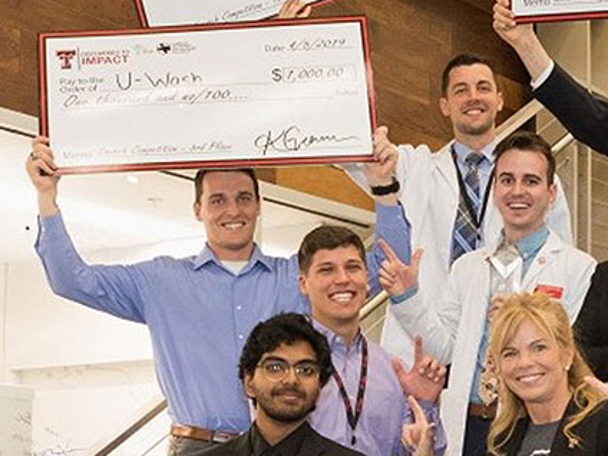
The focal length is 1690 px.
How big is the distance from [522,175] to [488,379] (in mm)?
482

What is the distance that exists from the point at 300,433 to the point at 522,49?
4.63 ft

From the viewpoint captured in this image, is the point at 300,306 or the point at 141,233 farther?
the point at 141,233

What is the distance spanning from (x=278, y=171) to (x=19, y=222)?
1397 millimetres

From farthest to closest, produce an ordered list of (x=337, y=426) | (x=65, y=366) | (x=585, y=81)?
(x=585, y=81), (x=65, y=366), (x=337, y=426)

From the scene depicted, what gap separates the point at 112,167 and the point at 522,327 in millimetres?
1187

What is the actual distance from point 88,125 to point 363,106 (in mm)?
663

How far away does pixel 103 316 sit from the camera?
19.3ft

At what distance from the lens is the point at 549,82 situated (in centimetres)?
448

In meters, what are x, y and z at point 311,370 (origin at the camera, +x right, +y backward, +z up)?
(0.02, -3.53, -0.30)

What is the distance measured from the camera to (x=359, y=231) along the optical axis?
7.13 metres

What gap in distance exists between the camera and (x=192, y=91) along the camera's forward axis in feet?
13.2

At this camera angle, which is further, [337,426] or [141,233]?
[141,233]

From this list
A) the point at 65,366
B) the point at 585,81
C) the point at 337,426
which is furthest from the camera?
the point at 585,81

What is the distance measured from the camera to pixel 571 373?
3296mm

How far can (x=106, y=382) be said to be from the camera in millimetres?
5842

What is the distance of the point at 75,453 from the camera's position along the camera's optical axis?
5640 millimetres

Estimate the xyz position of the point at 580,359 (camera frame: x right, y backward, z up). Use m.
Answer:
(0.54, -3.33, -0.26)

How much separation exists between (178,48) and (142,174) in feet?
7.04

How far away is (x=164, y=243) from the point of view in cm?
617

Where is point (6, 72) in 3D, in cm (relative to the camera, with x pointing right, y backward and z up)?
(-98, -555, 51)

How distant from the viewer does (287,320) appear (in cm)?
356

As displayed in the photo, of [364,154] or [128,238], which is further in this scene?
[128,238]
